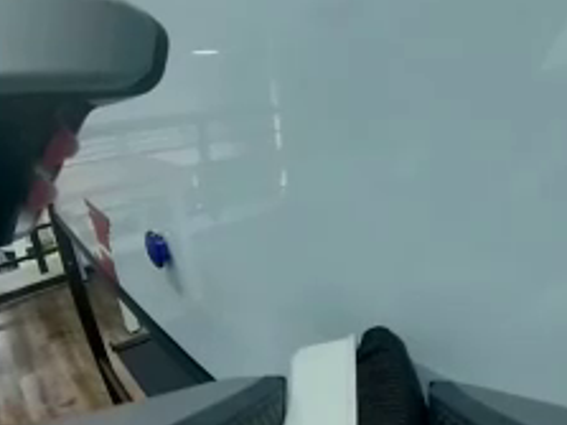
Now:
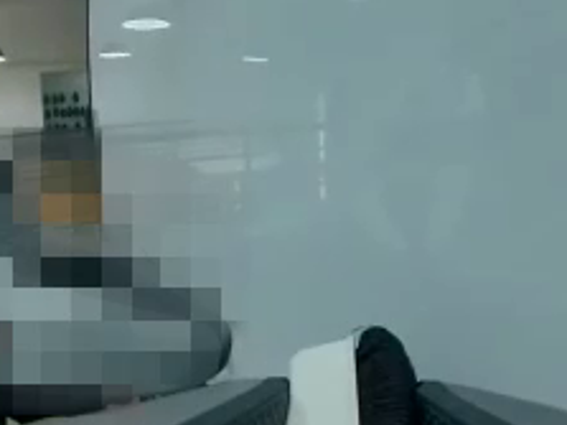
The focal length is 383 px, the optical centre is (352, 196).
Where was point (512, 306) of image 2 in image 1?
[456, 19]
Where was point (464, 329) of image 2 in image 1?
[405, 81]
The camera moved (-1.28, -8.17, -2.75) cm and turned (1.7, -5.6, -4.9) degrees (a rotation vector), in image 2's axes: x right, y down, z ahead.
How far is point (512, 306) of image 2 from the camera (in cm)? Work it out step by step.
Same point in image 1: (456, 19)
Lens distortion: too large to triangulate
Estimated depth ≈ 12.5 cm
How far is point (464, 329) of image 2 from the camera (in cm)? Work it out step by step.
Same point in image 1: (405, 81)
Lens distortion: too large to triangulate
Estimated depth ≈ 14.2 cm
